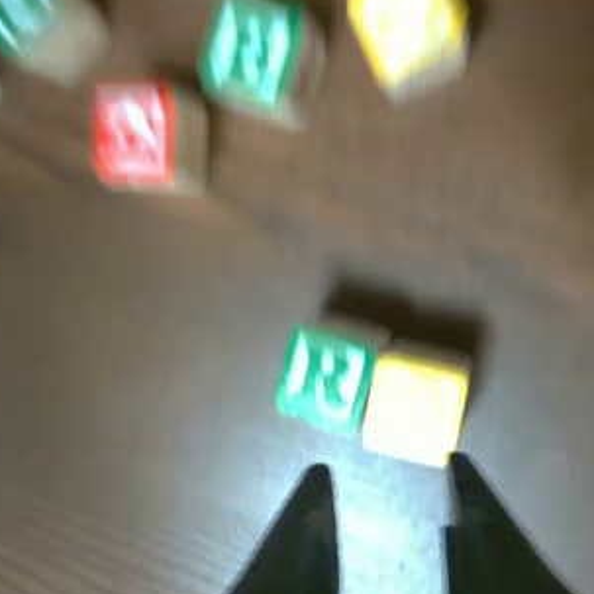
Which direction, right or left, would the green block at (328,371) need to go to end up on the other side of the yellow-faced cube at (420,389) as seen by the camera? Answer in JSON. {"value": "right"}
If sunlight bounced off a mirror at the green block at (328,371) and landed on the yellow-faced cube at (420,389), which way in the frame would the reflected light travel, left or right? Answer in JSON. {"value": "right"}
